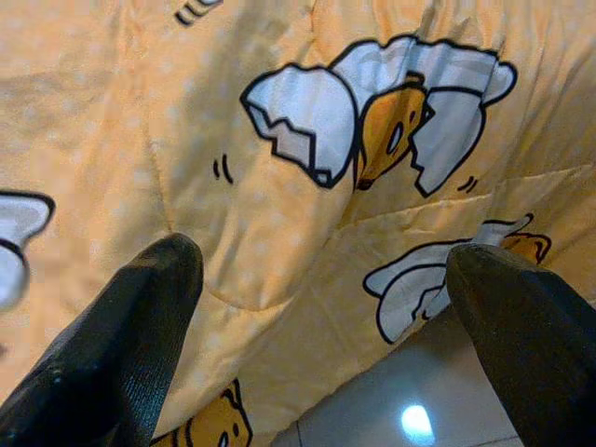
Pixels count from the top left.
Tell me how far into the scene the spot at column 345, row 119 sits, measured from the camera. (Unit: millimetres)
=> 313 mm.
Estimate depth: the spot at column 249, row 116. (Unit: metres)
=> 0.302 m.
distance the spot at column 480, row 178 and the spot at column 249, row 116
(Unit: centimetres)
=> 26.7 cm.
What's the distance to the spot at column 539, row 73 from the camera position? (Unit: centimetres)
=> 37.4 cm.
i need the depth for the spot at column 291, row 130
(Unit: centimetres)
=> 30.5 cm.
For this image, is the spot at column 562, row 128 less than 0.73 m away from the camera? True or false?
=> True.
